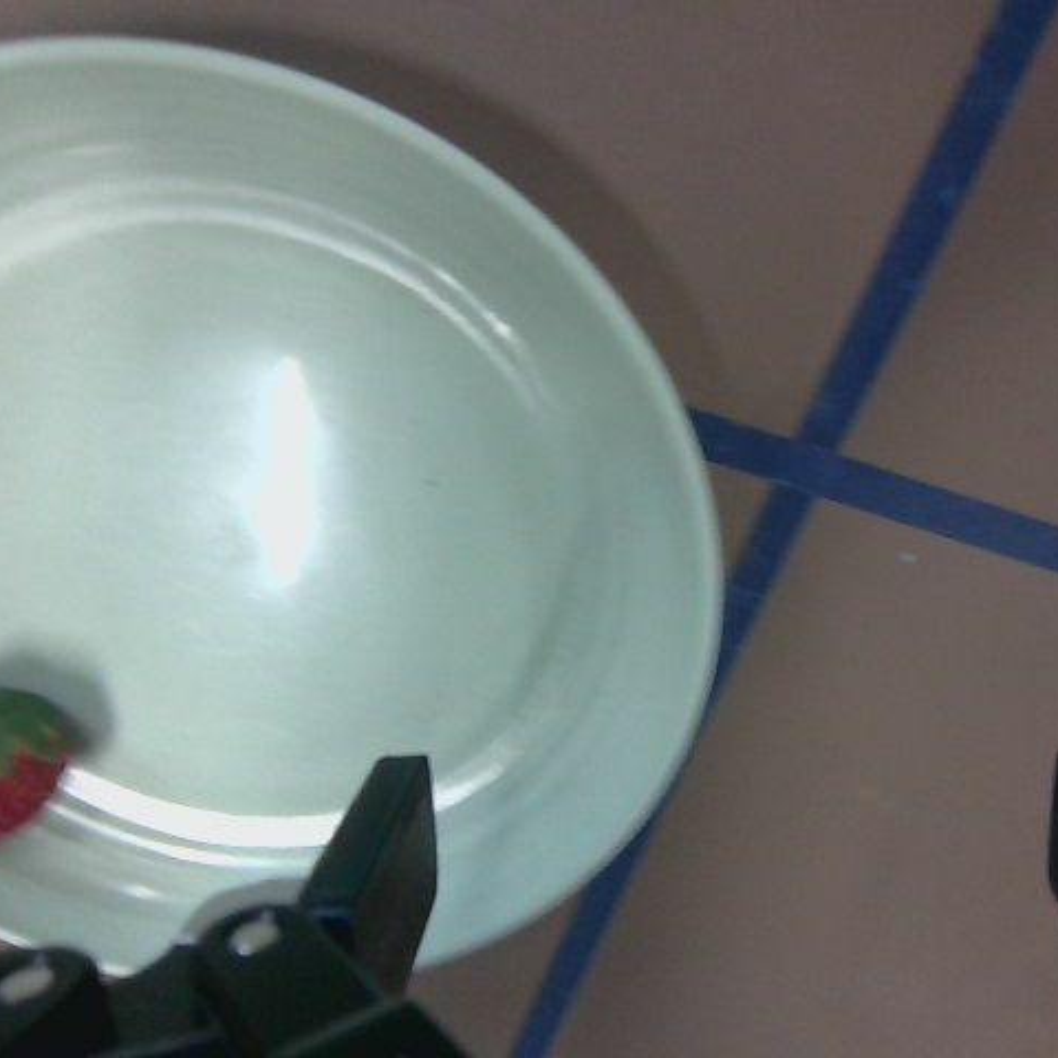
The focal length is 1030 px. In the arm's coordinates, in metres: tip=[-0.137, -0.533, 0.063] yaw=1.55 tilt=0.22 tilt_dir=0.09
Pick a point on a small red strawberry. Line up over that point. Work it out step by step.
Small red strawberry: pixel (9, 739)
Going straight down, the gripper lands at: (724, 642)
Gap right in the image ≈ -0.146 m
Gap up in the image ≈ -0.023 m
Image right, in the arm's axes = (cos(yaw), sin(yaw)) = (cos(1.55), sin(1.55)) = (0.021, 1.000)
Image up, in the arm's axes = (-sin(yaw), cos(yaw)) = (-1.000, 0.021)
Move = gap right * image right + gap up * image up = -0.146 * (0.021, 1.000) + (-0.023) * (-1.000, 0.021) = (0.020, -0.146) m
Target = tip + move = (-0.137, -0.533) + (0.020, -0.146) = (-0.117, -0.679) m
Distance to move = sqrt(0.020^2 + (-0.146)^2) = 0.147 m
Lined up before the move (within 0.02 m)? 0.147 >= 0.02, so no
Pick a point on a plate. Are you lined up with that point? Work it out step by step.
Plate: pixel (327, 483)
Going straight down, the gripper lands at: (724, 642)
Gap right in the image ≈ -0.077 m
Gap up in the image ≈ 0.027 m
Image right, in the arm's axes = (cos(yaw), sin(yaw)) = (cos(1.55), sin(1.55)) = (0.021, 1.000)
Image up, in the arm's axes = (-sin(yaw), cos(yaw)) = (-1.000, 0.021)
Move = gap right * image right + gap up * image up = -0.077 * (0.021, 1.000) + 0.027 * (-1.000, 0.021) = (-0.029, -0.076) m
Target = tip + move = (-0.137, -0.533) + (-0.029, -0.076) = (-0.166, -0.609) m
Distance to move = sqrt((-0.029)^2 + (-0.076)^2) = 0.081 m
Lined up (within 0.02 m)? 0.081 >= 0.02, so no
